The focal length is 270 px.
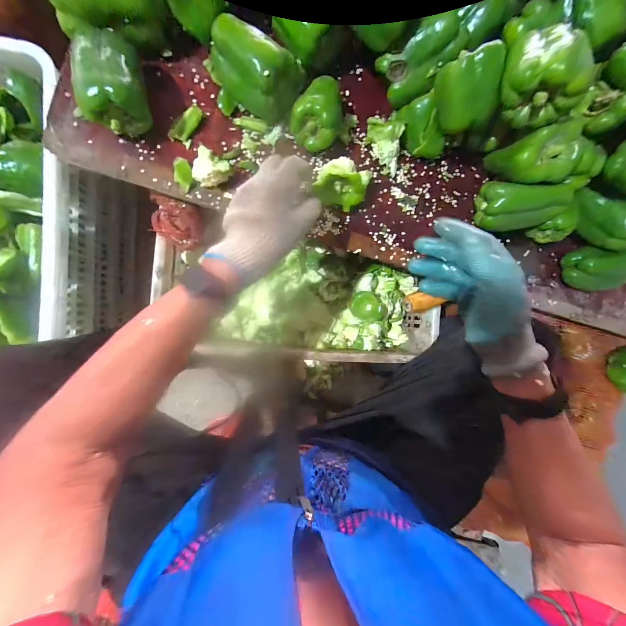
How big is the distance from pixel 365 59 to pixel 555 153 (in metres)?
0.298

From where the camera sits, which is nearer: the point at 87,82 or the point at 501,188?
the point at 87,82

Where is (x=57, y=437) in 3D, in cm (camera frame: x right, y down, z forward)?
(-18.1, 8.8, 19.2)

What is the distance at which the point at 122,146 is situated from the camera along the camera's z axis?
0.358 metres

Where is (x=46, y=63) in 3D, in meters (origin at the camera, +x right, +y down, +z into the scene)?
(-0.412, -0.387, 0.420)

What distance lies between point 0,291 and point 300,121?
53.3 centimetres

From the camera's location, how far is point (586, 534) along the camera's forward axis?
259 millimetres

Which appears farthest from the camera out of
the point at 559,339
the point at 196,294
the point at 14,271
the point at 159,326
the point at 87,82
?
the point at 559,339

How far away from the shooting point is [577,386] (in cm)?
57.0

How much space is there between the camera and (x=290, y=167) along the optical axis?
0.284 metres

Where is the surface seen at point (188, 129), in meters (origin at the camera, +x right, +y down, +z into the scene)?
(-0.169, -0.249, 0.369)

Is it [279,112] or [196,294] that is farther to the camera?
[279,112]

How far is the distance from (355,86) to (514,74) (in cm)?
21.1

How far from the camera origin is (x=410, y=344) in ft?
1.938

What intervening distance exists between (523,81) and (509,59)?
0.129ft

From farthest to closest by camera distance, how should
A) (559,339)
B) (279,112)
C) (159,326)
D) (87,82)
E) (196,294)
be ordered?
(559,339) → (279,112) → (87,82) → (196,294) → (159,326)

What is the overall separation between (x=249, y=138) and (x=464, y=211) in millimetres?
358

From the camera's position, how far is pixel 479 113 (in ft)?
1.095

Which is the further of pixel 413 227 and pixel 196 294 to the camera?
pixel 413 227

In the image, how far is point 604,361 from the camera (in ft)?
1.842

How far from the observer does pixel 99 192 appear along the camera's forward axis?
55.8 cm

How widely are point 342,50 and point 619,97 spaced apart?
0.355m

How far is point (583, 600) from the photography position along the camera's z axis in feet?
0.680
